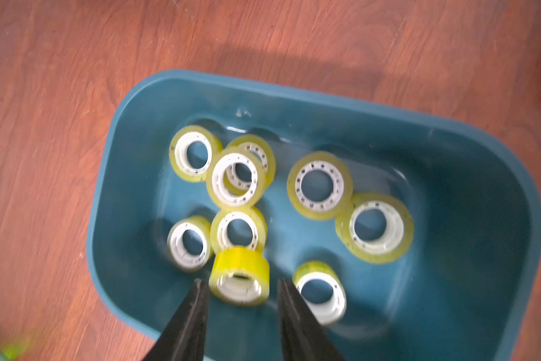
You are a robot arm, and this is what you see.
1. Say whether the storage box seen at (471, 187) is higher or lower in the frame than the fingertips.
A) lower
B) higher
B) higher
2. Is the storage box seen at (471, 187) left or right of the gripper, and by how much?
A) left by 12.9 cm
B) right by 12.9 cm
B) right by 12.9 cm
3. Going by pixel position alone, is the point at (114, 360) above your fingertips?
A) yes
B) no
B) no
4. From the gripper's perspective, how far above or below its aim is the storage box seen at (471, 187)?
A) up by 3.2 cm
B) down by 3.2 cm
A) up by 3.2 cm
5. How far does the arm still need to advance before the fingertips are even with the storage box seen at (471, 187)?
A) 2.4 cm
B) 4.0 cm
B) 4.0 cm
